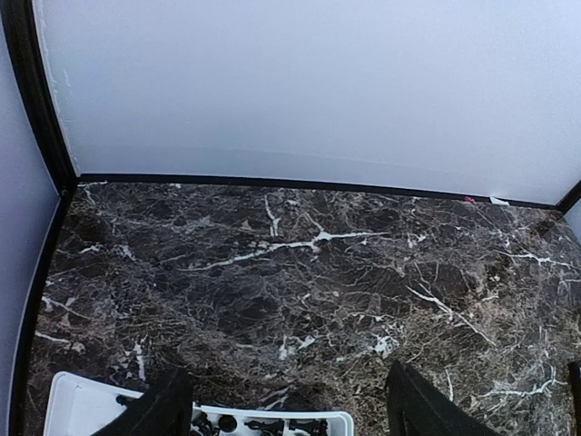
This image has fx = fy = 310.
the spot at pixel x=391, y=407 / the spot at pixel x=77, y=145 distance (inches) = 18.9
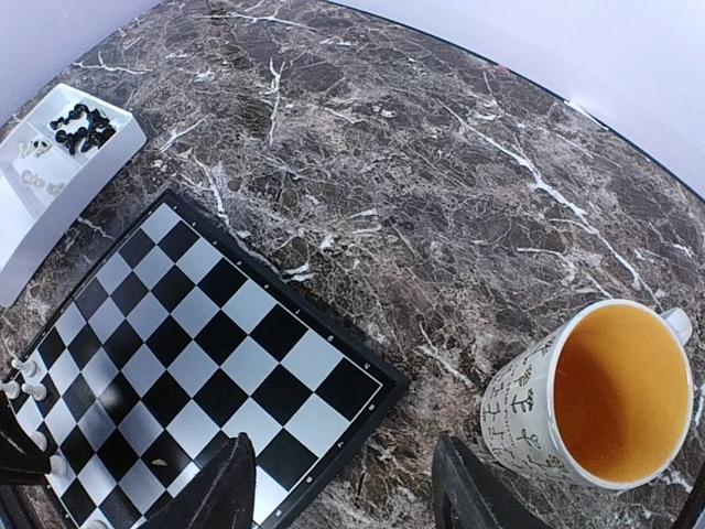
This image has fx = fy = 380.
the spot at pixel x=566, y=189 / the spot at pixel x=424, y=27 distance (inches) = 13.0
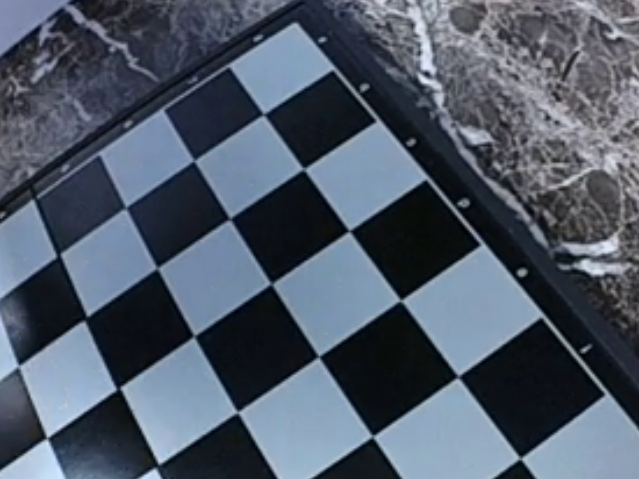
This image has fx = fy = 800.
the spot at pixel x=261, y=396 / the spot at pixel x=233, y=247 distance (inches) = 2.2
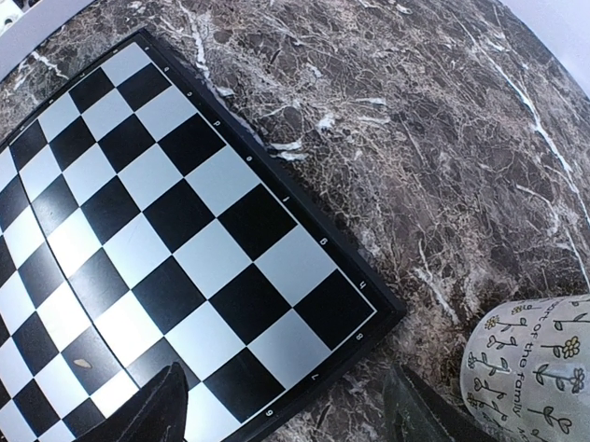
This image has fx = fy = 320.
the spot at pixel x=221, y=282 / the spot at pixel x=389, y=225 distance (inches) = 4.2
